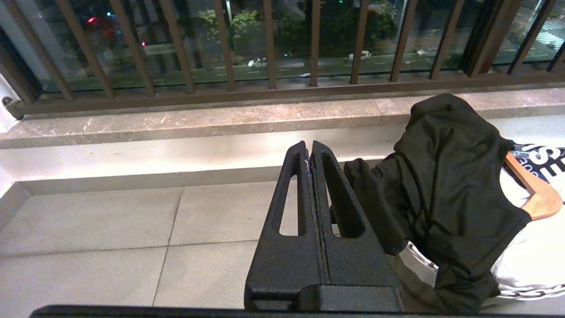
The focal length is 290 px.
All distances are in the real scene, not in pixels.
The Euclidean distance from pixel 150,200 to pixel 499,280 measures 97.7 cm.
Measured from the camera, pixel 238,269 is 82.0 cm away.
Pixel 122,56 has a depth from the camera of 82.5 cm.
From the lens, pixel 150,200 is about 100.1 cm away.
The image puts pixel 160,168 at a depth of 99.4 cm.
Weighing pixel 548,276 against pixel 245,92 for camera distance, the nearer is pixel 548,276.
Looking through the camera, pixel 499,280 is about 49.0 cm away.
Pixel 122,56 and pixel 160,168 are 36.6 cm apart.
